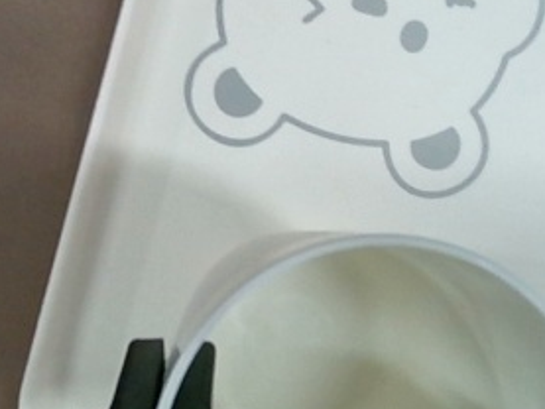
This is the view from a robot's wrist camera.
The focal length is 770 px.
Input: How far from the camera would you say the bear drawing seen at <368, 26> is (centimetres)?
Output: I'd say 22.8 centimetres.
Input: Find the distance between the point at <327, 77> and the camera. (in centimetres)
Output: 22.9 centimetres or so.
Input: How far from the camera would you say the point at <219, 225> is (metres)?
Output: About 0.233 metres from the camera.
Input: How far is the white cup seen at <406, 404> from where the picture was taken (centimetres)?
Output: Looks like 20.7 centimetres.
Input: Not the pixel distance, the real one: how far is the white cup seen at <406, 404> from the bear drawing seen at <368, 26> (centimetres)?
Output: It comes to 10.7 centimetres.
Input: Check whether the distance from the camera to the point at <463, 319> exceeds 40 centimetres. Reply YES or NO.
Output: NO
